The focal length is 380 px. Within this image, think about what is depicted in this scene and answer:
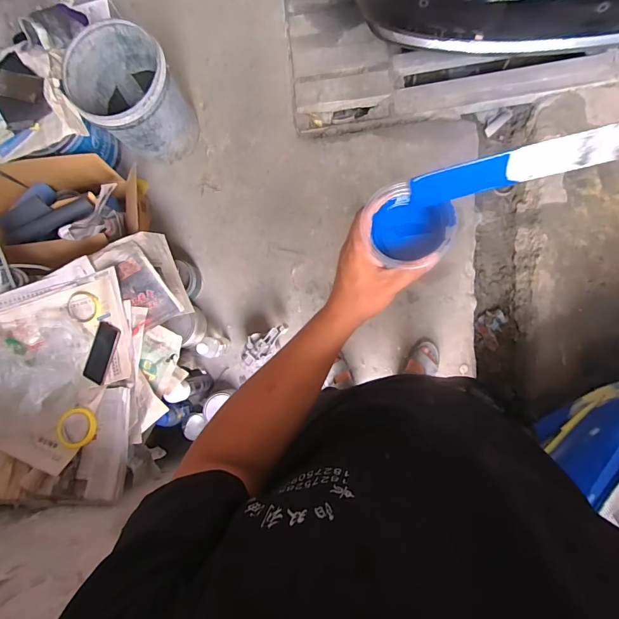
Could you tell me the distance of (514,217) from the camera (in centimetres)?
152.1

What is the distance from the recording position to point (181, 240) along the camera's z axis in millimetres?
1429

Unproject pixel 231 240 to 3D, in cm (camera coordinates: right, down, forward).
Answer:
(-29.2, -25.7, 140.9)

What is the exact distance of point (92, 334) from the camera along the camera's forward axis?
1.036 metres

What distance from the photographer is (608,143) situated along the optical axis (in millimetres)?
284

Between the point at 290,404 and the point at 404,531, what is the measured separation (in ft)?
0.620

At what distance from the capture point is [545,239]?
1.326 m

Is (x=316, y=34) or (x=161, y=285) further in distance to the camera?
(x=316, y=34)

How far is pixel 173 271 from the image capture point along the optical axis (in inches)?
46.74

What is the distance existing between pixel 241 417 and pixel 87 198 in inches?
42.80

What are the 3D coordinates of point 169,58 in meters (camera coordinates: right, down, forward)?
(-0.547, -0.979, 1.470)

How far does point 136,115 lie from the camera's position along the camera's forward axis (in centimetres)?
113.1

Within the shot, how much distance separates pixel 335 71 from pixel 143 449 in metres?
1.490

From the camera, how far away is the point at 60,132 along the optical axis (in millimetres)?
1124

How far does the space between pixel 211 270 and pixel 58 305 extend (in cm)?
51.2

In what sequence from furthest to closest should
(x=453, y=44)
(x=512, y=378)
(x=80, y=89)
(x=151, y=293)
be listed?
1. (x=512, y=378)
2. (x=453, y=44)
3. (x=80, y=89)
4. (x=151, y=293)

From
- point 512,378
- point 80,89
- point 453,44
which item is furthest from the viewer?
point 512,378

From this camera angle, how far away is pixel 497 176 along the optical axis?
0.315m

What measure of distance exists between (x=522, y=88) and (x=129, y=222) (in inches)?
57.47

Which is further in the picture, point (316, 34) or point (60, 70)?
point (316, 34)

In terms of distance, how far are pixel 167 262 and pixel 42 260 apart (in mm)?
327

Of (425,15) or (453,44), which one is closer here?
(425,15)

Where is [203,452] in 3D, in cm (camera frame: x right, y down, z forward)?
(-10.2, 13.8, 36.4)
